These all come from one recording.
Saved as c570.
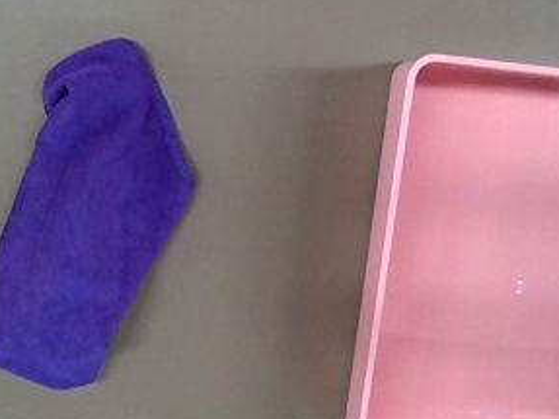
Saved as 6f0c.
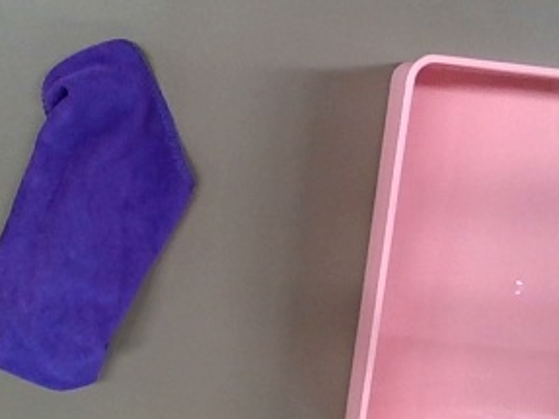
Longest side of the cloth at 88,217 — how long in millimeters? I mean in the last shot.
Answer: 247 mm.
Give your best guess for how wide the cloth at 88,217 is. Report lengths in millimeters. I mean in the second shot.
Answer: 109 mm.
